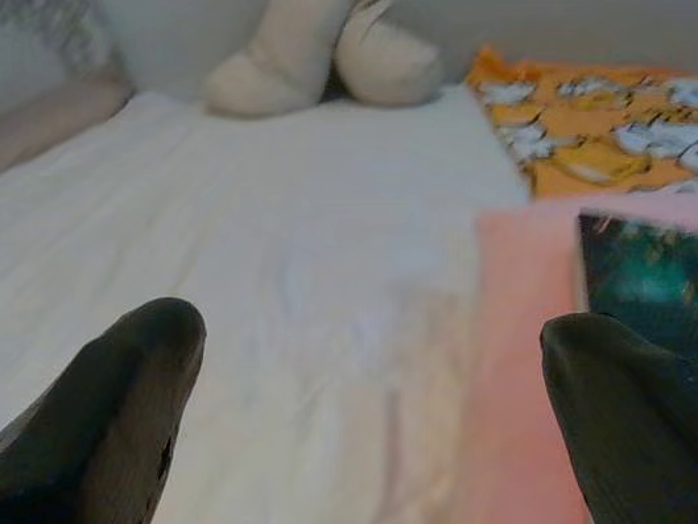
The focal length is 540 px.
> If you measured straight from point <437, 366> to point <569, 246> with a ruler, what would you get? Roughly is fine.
~13cm.
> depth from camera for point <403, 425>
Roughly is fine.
~34cm.
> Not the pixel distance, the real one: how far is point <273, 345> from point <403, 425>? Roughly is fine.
~13cm.
